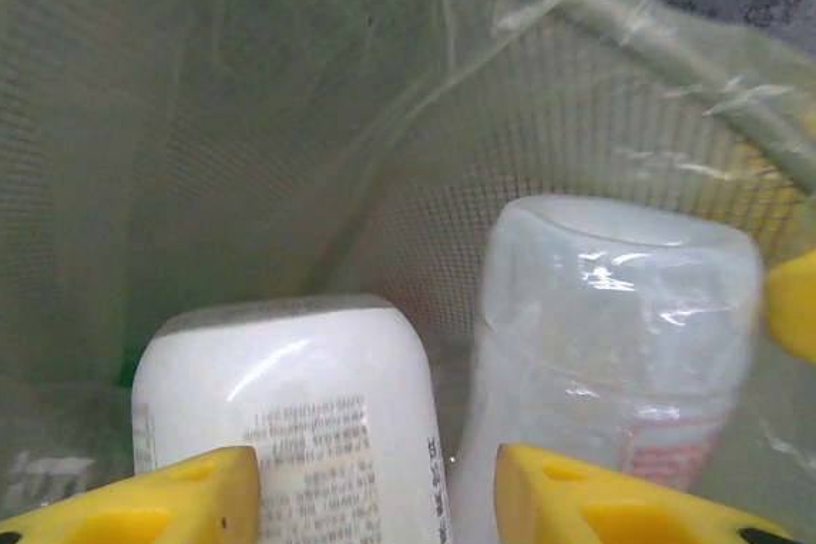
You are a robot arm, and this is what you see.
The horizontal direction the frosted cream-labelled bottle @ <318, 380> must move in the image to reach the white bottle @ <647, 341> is right.
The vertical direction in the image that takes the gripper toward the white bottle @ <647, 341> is up.
